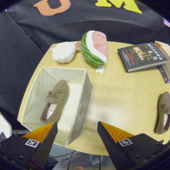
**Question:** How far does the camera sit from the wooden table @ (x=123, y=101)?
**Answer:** approx. 326 mm

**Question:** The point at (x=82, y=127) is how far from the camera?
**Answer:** approx. 309 mm

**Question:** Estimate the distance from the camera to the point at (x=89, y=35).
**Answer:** approx. 367 mm

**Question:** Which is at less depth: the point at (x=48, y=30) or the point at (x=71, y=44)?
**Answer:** the point at (x=71, y=44)

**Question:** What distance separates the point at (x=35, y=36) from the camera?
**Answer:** approx. 626 mm

